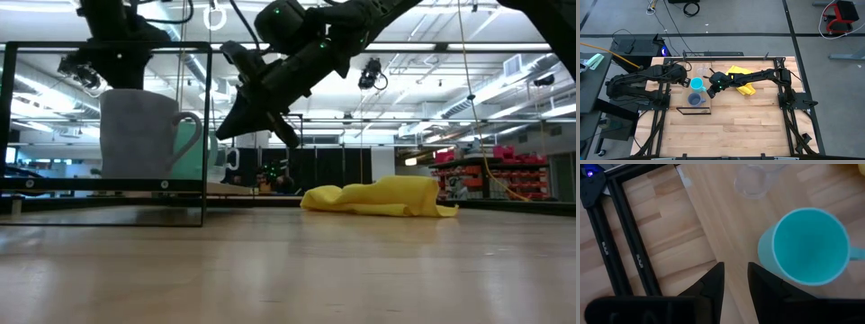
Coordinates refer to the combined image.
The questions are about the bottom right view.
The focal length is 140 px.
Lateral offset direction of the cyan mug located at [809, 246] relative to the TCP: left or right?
right
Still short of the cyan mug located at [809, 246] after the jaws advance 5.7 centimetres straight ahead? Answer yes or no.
yes
